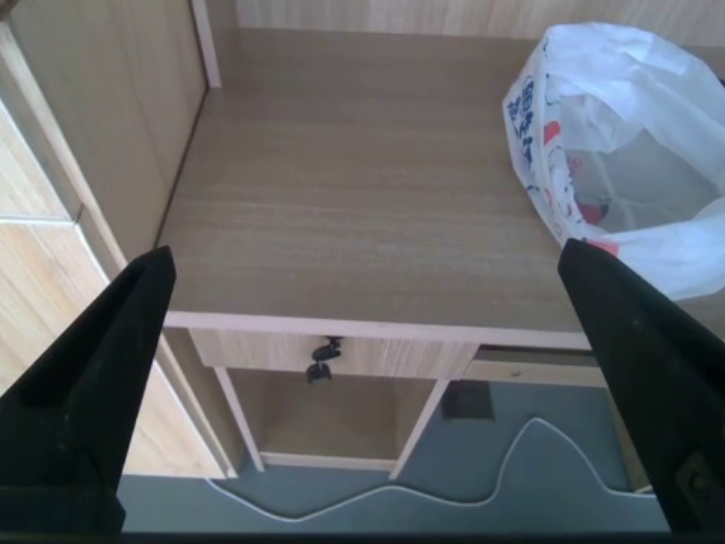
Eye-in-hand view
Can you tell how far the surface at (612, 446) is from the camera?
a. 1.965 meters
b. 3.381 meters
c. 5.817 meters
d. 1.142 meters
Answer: d.
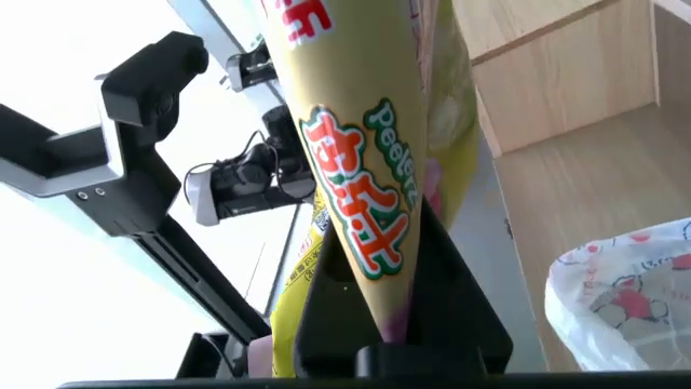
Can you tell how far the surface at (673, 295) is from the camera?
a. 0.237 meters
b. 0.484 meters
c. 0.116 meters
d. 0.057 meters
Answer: b.
